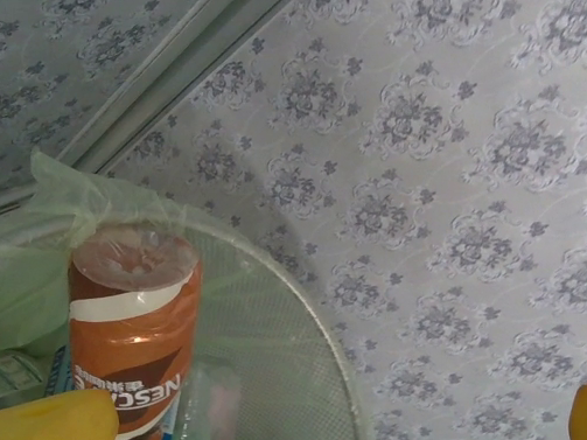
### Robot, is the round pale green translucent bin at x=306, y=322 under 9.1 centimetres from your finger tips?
No.

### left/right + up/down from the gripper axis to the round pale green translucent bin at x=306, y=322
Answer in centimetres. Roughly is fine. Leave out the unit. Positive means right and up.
[-2, -11]

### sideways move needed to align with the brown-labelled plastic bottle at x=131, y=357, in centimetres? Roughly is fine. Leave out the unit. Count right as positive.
-9

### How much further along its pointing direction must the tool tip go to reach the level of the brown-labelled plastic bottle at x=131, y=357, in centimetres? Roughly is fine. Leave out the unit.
9

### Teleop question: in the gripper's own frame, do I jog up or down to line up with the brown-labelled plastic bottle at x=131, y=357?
down

